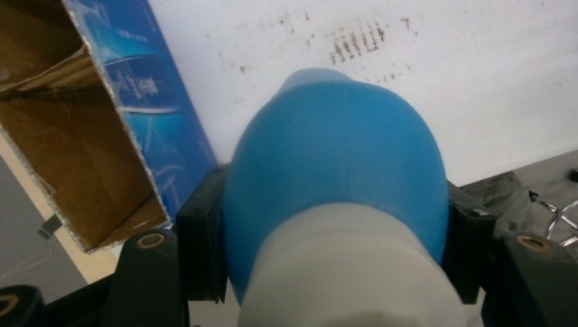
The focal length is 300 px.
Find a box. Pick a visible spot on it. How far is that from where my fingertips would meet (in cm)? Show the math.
Where the fingertips would meet: pixel (314, 183), depth ≈ 11.4 cm
Box: pixel (102, 132), depth ≈ 34.6 cm
Ahead = object depth - fingertip depth = 34.6 - 11.4 = 23.2 cm
Right of the fingertips ≈ -22.9 cm
Down from the fingertips ≈ -4.4 cm
Total distance = √(ahead² + right² + down²) = √(23.2² + (-22.9)² + (-4.4)²) = 32.9 cm
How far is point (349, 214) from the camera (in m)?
0.063
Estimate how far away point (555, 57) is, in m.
0.379
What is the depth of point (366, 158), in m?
0.072
